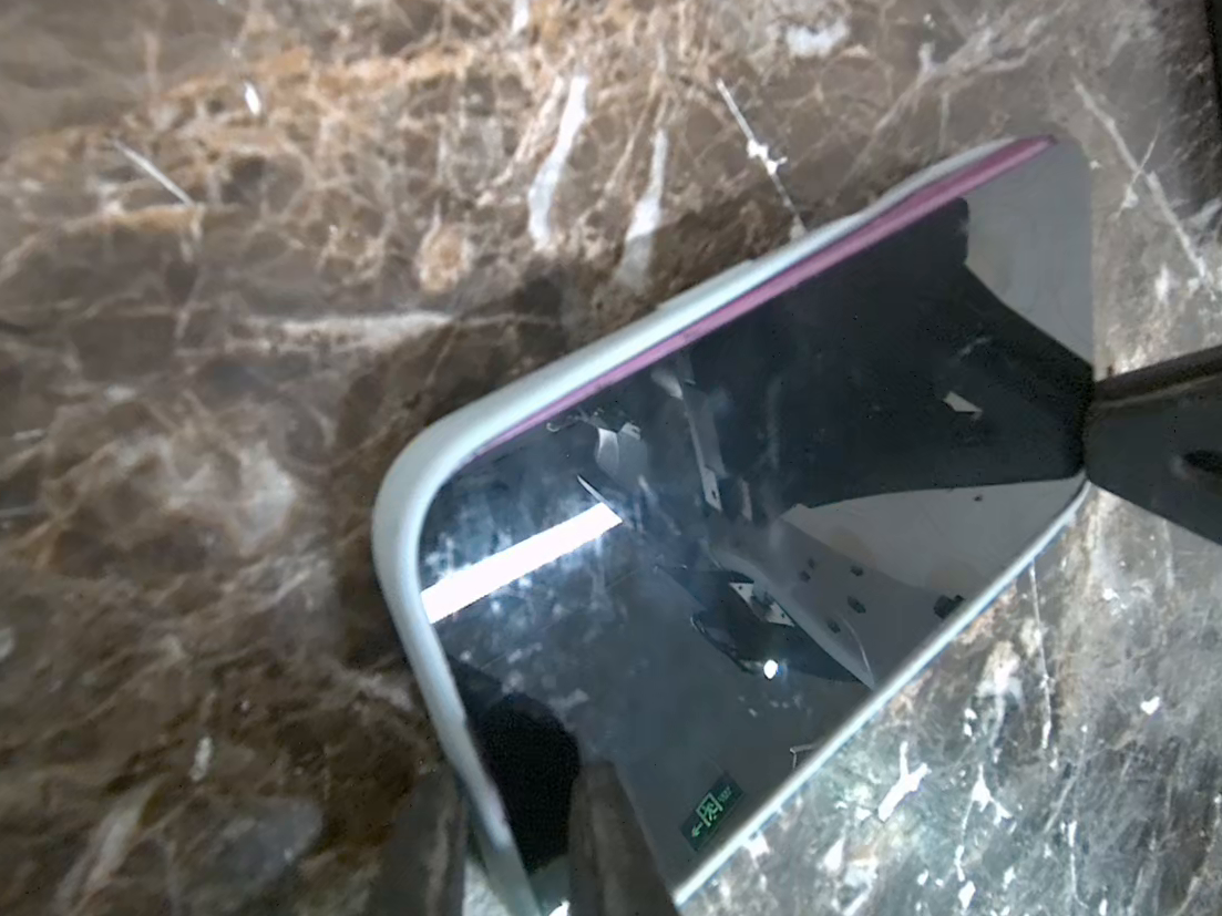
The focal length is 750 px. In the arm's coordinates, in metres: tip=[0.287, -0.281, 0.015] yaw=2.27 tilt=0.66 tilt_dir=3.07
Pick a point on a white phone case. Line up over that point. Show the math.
White phone case: pixel (394, 526)
Going straight down, the gripper lands at: (507, 815)
Error right in the image ≈ -0.014 m
Error up in the image ≈ 0.036 m
Image right, in the arm's axes = (cos(yaw), sin(yaw)) = (cos(2.27), sin(2.27)) = (-0.644, 0.765)
Image up, in the arm's axes = (-sin(yaw), cos(yaw)) = (-0.765, -0.644)
Move = error right × image right + error up × image up = -0.014 × (-0.644, 0.765) + 0.036 × (-0.765, -0.644) = (-0.019, -0.034) m
New position = tip + move = (0.287, -0.281) + (-0.019, -0.034) = (0.268, -0.315) m
Distance to move = √((-0.019)² + (-0.034)²) = 0.039 m
Lined up already (within 0.02 m)? 0.039 ≥ 0.02, so no
